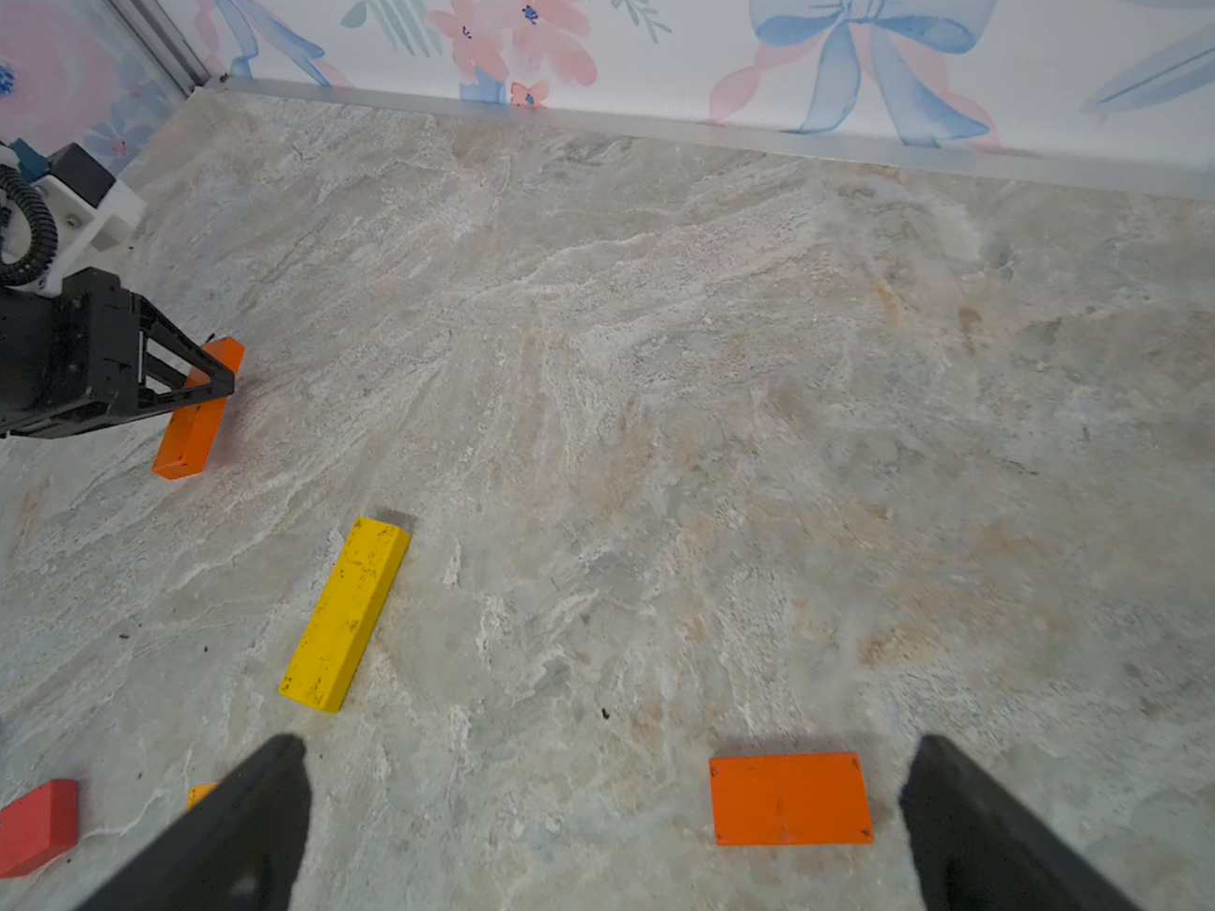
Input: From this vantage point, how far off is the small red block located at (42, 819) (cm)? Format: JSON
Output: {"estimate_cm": 31.2}
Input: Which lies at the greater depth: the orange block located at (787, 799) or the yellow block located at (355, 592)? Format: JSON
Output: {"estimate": "yellow block"}
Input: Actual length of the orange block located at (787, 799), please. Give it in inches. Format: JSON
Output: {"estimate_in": 2.4}
